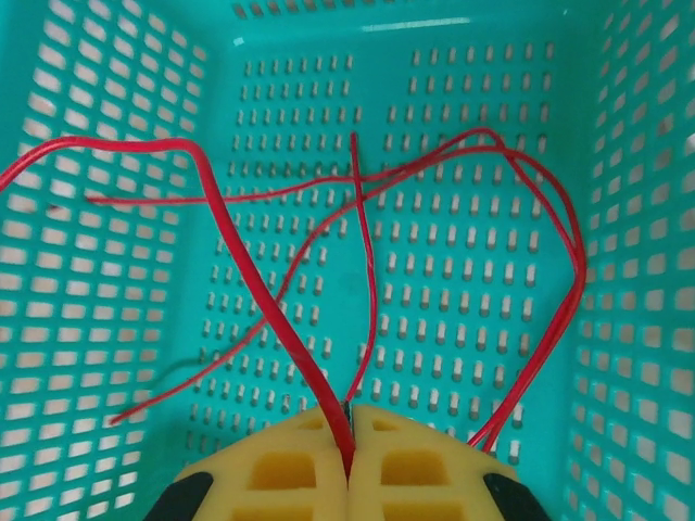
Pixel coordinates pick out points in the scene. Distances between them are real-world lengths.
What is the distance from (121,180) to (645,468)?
0.762ft

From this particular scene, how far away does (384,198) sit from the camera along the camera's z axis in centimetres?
21.2

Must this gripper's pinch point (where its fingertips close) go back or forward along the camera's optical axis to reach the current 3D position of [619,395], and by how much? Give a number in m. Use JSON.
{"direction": "forward", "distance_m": 0.042}

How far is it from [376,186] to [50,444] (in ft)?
0.62

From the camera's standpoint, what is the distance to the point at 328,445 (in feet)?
0.24

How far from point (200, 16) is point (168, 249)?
0.13 m

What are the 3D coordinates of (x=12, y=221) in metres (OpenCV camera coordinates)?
(-0.133, -0.017, 0.168)

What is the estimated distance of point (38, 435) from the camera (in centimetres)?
18.0

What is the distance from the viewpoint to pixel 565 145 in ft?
0.60

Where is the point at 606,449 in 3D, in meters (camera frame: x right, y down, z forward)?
(0.085, 0.060, 0.138)

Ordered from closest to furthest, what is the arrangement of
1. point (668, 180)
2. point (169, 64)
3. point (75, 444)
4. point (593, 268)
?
point (668, 180)
point (593, 268)
point (75, 444)
point (169, 64)

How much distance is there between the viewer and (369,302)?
0.679 ft

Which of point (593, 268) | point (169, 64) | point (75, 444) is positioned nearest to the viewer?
point (593, 268)

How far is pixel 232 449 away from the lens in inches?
2.81

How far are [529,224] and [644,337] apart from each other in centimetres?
7.4

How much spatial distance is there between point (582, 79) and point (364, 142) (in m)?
0.10

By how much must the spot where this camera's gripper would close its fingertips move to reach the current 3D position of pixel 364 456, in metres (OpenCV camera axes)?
(0.002, -0.004, -0.025)

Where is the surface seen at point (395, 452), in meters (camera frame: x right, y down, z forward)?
(0.008, 0.031, 0.071)

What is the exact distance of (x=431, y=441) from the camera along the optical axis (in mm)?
73

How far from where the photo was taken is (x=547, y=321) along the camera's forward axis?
179mm

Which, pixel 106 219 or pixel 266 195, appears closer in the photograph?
pixel 106 219

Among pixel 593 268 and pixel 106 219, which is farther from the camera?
pixel 106 219

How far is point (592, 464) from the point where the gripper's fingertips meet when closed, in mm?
104

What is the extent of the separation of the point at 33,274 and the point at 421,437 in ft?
0.58

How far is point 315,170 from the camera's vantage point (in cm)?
22.5

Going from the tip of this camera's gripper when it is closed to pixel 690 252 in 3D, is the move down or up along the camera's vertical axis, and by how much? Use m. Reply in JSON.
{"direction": "up", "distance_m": 0.039}

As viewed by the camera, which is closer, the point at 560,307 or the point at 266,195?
the point at 560,307
